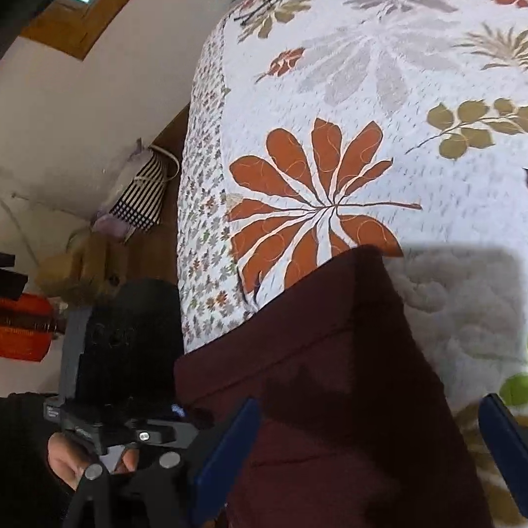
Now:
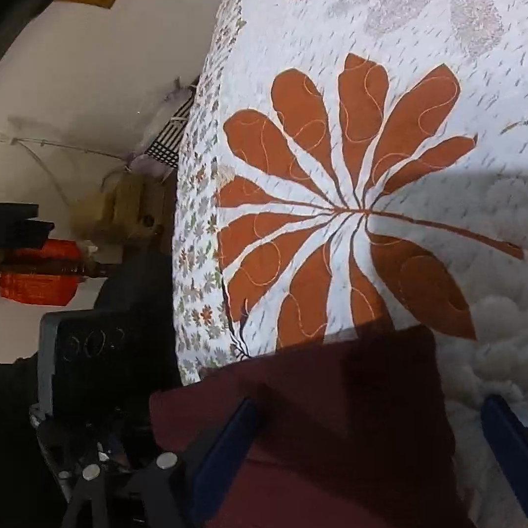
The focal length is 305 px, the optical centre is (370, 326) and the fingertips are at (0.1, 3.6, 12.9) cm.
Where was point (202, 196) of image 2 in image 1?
[214, 217]
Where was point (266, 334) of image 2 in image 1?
[275, 290]
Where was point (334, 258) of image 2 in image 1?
[319, 233]
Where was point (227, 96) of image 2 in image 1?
[228, 147]
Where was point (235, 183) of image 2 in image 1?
[243, 203]
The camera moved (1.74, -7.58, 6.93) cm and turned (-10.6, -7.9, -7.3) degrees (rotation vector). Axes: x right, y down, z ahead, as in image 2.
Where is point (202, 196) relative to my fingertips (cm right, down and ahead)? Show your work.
Same point in image 1: (214, 217)
Lens distortion: significant, but it mostly cancels in the depth
With the camera's turn undone = (214, 217) rotated by (10.6, 7.9, 7.3) degrees = (271, 139)
Shift in x = 271 − 202 = 69 px
Pixels from centre = 271 − 370 = -99 px
Depth = (focal length × move right − pixels from centre × move ahead) ÷ shift = (305 × 1.74 − (-99) × 6.93) ÷ 69 = (530.7 − (-686.07)) ÷ 69 = 1216.77 ÷ 69 = 17.6 cm
Right of the camera ≈ -11.7 cm
Down from the camera ≈ -9.0 cm
Offset = (right, down, depth) − fingertips = (-11.7, -9.0, 17.6) − (0.1, 3.6, 12.9) = (-11.8, -12.6, 4.7) cm
Is that point where the fingertips would close? no
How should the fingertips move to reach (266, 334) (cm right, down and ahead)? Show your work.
Same point in image 1: (275, 290)
Lens distortion: small
With the camera's turn undone = (275, 290) rotated by (10.6, 7.9, 7.3) degrees = (325, 224)
Shift in y = 224 − 334 = -110 px
Pixels from centre = 224 − 326 = -102 px
Depth = (focal length × move down − pixels from centre × move ahead) ÷ shift = (305 × (-7.58) − (-102) × 6.93) ÷ (-110) = (-2311.9 − (-706.86)) ÷ (-110) = -1605.04 ÷ (-110) = 14.6 cm
Right of the camera ≈ -5.1 cm
Down from the camera ≈ 0.4 cm
Offset = (right, down, depth) − fingertips = (-5.1, 0.4, 14.6) − (0.1, 3.6, 12.9) = (-5.2, -3.2, 1.7) cm
Is that point where the fingertips would close? no
